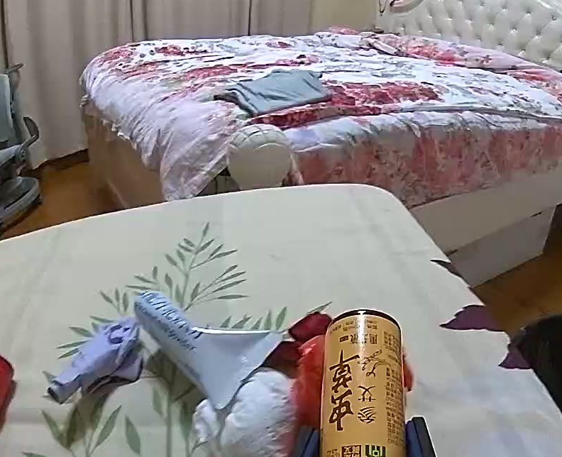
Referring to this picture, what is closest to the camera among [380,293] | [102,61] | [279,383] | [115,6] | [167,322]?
[279,383]

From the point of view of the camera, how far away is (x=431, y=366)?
8.75 inches

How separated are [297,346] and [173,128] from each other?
0.614 m

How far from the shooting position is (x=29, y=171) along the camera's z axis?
254.4cm

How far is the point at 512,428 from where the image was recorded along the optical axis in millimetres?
181

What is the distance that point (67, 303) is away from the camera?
29.1 cm

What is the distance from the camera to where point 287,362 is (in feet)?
0.602

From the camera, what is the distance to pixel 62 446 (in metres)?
0.183

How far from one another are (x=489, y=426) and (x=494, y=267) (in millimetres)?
1280

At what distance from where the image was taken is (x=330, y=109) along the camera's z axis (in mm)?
748

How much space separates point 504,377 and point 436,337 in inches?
1.93

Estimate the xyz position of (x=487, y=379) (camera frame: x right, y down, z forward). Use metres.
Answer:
(0.115, 0.081, 0.212)

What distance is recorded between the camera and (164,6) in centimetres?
255.6

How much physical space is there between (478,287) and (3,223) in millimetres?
2207

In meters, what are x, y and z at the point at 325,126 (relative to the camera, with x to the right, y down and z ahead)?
(0.069, -0.174, 0.725)

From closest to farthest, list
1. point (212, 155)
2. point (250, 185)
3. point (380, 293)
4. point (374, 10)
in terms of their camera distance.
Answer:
point (380, 293), point (250, 185), point (212, 155), point (374, 10)

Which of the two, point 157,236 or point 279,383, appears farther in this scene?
point 157,236

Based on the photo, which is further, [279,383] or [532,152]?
[532,152]

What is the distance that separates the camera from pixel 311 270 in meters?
0.308

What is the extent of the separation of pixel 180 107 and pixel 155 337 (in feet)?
2.144

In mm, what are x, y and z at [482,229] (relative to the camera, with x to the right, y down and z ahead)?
(547, -14, 1108)

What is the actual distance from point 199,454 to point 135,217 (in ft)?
0.878

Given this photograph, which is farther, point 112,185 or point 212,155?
point 112,185
